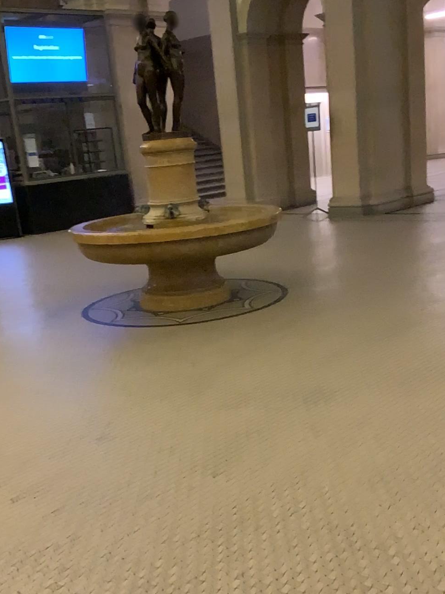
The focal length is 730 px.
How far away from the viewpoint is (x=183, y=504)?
9.92 feet

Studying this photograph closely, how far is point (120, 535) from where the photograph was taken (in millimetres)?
2821

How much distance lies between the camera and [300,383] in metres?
4.39

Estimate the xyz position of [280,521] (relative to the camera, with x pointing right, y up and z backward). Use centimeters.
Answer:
(22, -87, -280)

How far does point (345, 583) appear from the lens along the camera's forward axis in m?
2.36

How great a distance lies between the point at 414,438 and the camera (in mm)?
3448

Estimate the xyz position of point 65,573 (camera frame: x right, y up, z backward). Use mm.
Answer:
(-565, -994, -2595)

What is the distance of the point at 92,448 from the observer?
371 cm

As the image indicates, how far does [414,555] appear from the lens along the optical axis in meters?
2.47

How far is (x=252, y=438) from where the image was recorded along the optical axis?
143 inches

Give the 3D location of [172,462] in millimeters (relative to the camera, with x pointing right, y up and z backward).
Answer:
(-237, -787, -3448)

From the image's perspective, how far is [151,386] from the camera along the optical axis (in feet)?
15.0
